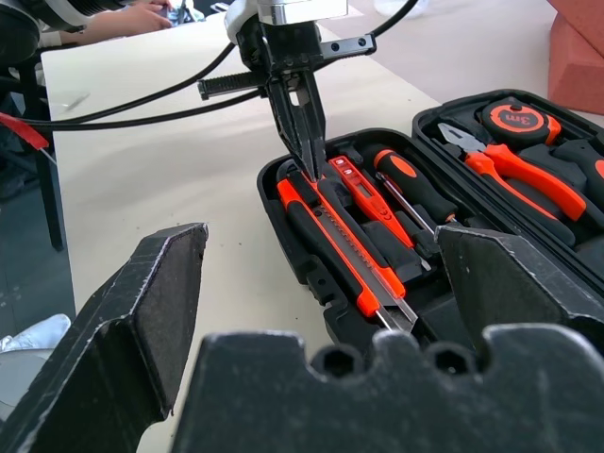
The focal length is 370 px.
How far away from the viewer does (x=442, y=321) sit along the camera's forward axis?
0.213 meters

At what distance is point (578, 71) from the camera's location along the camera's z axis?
37.1 cm

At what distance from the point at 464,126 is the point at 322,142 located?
15.4 centimetres

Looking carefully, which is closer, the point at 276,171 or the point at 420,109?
the point at 276,171

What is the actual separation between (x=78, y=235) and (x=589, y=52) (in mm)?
511

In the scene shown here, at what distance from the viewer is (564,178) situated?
27.8 cm

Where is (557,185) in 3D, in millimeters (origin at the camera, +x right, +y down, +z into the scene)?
(190, -30, 271)

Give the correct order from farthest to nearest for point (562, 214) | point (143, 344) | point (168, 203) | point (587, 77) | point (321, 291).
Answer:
1. point (587, 77)
2. point (168, 203)
3. point (562, 214)
4. point (321, 291)
5. point (143, 344)

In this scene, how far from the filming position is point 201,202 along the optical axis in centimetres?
31.6

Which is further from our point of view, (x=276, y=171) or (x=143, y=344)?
(x=276, y=171)

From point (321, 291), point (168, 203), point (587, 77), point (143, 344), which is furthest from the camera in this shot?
point (587, 77)

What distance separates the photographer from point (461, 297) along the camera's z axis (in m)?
0.090

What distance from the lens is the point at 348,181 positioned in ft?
0.962

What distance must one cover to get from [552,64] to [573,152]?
0.210 m

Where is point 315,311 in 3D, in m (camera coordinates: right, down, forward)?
(0.012, 0.056, 0.247)

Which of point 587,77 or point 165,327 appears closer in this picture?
point 165,327

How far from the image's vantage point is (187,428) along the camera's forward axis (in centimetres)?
4.1

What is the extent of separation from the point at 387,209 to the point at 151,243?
0.221 meters

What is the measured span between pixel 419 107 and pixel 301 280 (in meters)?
0.264

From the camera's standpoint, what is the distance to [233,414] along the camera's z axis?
0.041 meters

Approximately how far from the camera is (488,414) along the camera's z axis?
4.1 cm

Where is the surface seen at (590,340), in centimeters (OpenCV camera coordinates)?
(4.5, 1.8, 5.7)

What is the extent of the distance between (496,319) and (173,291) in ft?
0.213
